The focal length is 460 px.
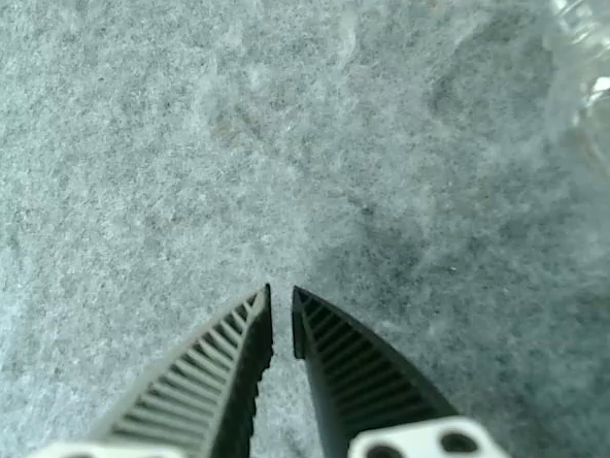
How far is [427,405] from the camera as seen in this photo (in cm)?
8.1

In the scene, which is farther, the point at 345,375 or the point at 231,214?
the point at 231,214

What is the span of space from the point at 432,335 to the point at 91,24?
0.547 ft

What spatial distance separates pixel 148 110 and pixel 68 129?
1.37 inches

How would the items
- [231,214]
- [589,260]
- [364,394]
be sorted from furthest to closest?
[231,214] → [589,260] → [364,394]

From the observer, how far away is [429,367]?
4.90 inches

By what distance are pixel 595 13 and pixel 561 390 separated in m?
0.10

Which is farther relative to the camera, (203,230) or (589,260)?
(203,230)

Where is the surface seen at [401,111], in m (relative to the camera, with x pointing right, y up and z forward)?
(0.028, 0.034, 0.138)

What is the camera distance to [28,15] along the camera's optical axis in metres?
0.19

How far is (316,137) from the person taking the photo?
0.474 ft

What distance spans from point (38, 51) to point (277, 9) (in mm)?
101

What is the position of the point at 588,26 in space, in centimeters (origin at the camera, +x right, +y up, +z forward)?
(7.7, 5.5, 12.6)

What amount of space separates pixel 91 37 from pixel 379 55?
0.366 feet

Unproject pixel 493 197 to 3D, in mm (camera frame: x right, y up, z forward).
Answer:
(51, 9, 126)

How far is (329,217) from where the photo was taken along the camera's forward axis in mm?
139

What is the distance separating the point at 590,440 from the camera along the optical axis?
11.1cm

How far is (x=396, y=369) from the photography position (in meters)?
0.09

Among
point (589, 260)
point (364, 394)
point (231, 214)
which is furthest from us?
point (231, 214)

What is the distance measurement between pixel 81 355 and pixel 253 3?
5.21 inches

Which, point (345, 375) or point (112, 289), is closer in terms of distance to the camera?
point (345, 375)

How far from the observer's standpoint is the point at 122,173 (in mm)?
165

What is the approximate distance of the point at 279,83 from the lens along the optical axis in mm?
151
